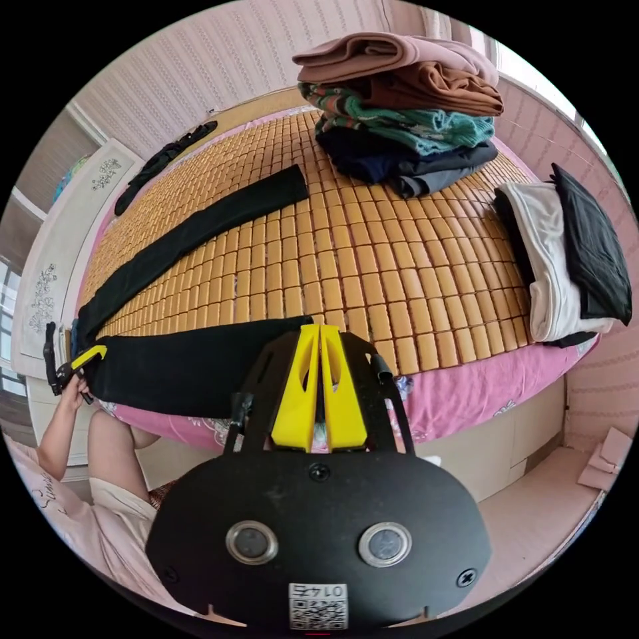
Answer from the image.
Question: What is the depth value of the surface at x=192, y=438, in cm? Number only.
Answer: 27.1

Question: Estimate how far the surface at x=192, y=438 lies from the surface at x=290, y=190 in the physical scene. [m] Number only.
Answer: 0.521

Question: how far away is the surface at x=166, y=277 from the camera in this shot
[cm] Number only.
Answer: 34.9

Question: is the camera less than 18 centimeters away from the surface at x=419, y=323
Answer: no

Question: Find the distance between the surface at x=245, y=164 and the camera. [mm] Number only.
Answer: 392

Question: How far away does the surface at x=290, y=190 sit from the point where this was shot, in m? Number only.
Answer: 0.312

